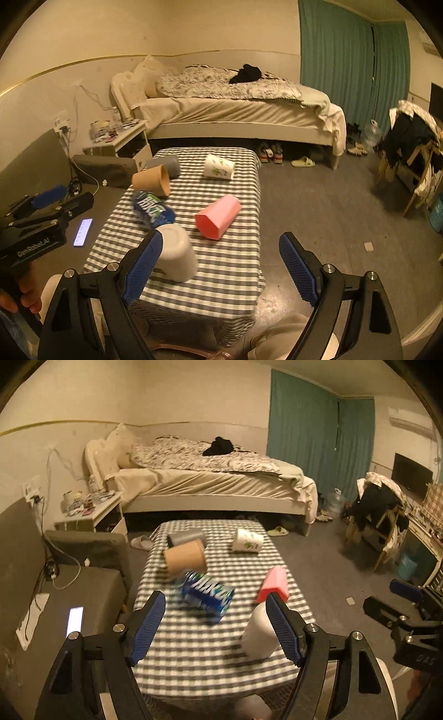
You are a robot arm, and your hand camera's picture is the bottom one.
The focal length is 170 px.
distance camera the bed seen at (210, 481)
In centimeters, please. around 126.2 centimeters
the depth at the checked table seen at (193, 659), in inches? around 9.7 inches
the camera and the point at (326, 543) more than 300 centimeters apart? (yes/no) no
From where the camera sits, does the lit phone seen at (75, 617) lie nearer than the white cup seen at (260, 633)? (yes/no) no
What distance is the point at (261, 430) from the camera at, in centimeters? around 218.1 centimeters
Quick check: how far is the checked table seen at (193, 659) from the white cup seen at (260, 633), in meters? around 0.128 meters
